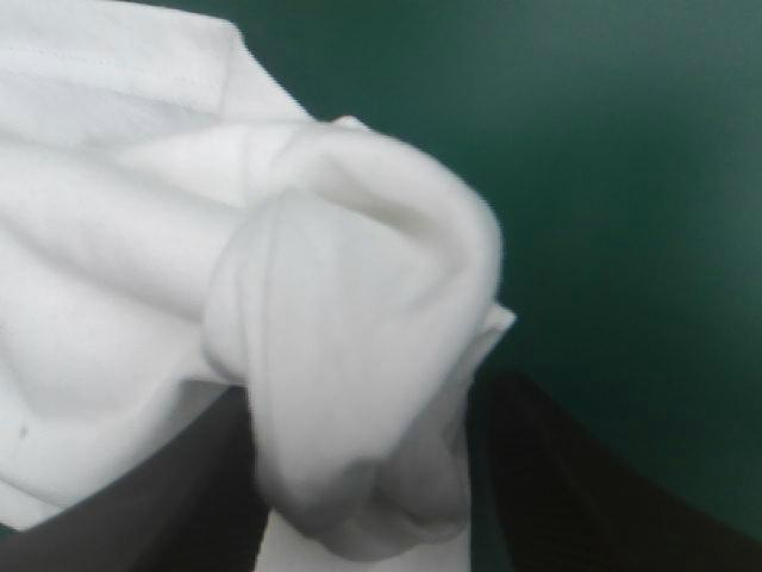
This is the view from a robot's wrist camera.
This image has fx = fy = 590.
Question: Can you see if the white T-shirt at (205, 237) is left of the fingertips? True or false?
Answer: True

